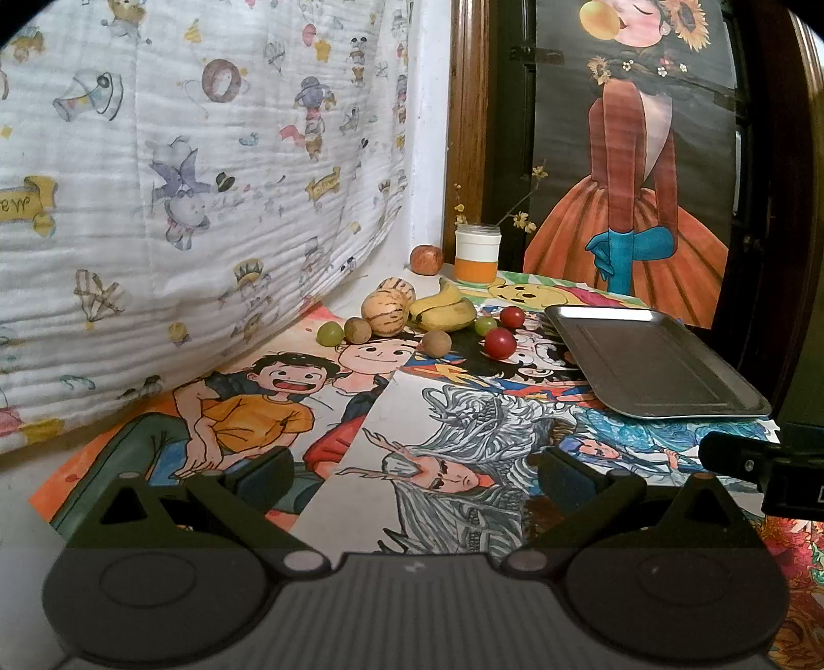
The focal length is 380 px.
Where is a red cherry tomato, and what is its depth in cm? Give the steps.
Position in the image: (499, 342)
Endpoints: (484, 343), (516, 343)
Span in the image = 516 - 484 = 32 px
True span ≈ 3.2 cm
Depth = focal length · true span / span in the image = 380 · 3.2 / 32 = 38.0 cm
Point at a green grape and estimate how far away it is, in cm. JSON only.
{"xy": [330, 333], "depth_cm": 37.4}
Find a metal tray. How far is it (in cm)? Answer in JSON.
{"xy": [645, 366], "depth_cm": 37.0}
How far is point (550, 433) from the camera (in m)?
0.251
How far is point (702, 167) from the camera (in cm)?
70.9
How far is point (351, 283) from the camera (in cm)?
54.1
